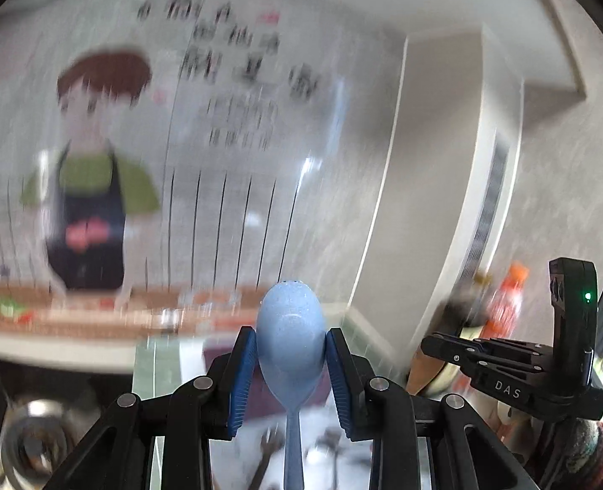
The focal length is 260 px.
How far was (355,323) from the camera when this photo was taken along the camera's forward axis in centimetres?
55.0

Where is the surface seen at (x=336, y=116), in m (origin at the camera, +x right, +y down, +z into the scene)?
(0.063, -0.226, 0.413)

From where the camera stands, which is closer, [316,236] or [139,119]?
[139,119]

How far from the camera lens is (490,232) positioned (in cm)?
39.9

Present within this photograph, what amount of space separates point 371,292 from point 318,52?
47.8cm

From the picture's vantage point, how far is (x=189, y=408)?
58 millimetres

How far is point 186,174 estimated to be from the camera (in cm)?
35.2

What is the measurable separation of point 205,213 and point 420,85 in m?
0.464

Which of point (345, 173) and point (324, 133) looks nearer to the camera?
point (324, 133)

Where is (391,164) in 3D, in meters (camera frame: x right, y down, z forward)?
(0.182, -0.166, 0.487)

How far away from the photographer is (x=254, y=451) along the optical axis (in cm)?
26.4

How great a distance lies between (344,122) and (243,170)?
0.655 ft

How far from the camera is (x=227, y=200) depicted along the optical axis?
0.393 meters

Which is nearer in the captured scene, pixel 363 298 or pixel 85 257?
pixel 85 257

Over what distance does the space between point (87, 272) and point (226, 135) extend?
32.4 centimetres

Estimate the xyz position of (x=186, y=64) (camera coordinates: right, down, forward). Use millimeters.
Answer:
(-163, -271, 287)

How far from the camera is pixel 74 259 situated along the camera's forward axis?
0.307m

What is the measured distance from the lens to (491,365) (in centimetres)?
13.7

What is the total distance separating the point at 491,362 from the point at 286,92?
0.434 metres

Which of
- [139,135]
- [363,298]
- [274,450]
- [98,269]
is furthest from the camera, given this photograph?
[363,298]

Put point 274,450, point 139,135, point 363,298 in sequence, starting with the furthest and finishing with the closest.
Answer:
point 363,298 > point 139,135 > point 274,450

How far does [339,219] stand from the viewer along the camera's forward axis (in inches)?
19.36

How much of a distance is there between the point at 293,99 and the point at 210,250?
28.3cm
